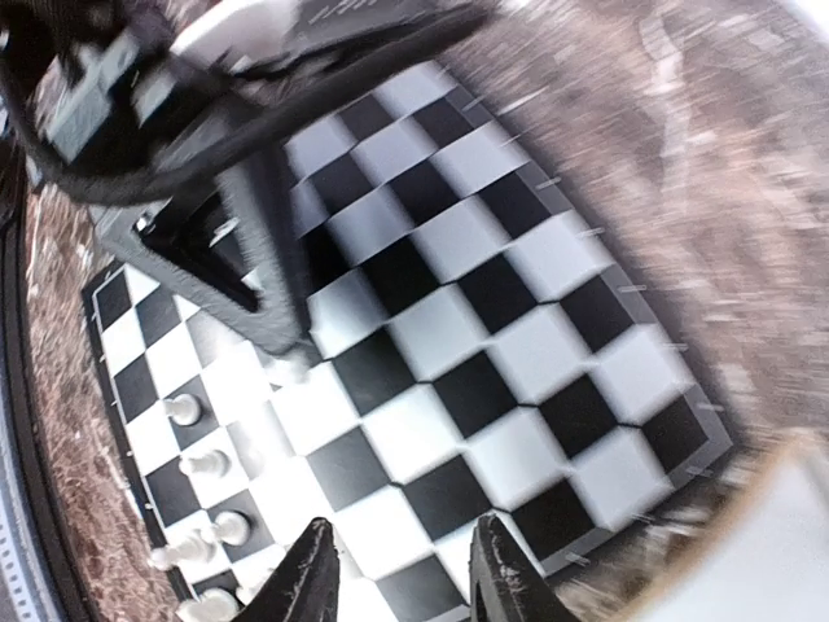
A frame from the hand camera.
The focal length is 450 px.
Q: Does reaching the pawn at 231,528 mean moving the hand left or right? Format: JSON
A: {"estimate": "left"}
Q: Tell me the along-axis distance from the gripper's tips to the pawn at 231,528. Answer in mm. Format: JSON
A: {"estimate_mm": 56}
